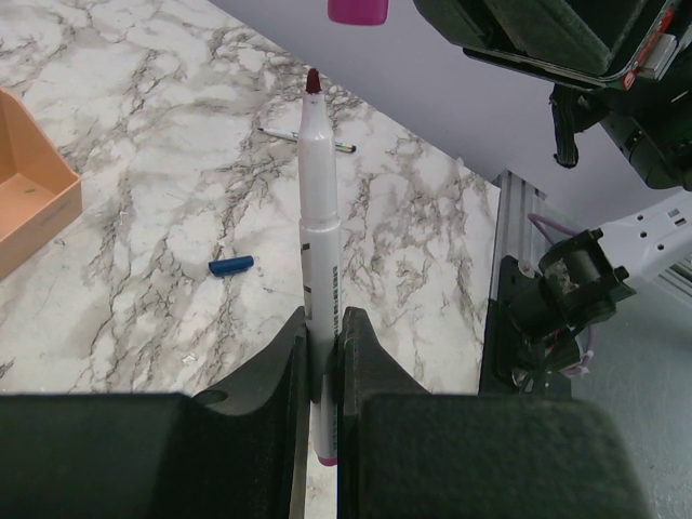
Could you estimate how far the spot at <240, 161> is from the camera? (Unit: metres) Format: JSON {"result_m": 0.484}
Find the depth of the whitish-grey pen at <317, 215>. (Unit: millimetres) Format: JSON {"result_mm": 95}
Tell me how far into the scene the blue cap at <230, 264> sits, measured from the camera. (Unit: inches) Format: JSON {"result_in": 15.5}
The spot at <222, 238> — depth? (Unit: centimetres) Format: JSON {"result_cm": 41.7}
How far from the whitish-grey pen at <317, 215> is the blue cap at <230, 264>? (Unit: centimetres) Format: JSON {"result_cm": 31.7}
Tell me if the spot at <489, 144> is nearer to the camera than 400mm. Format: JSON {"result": false}
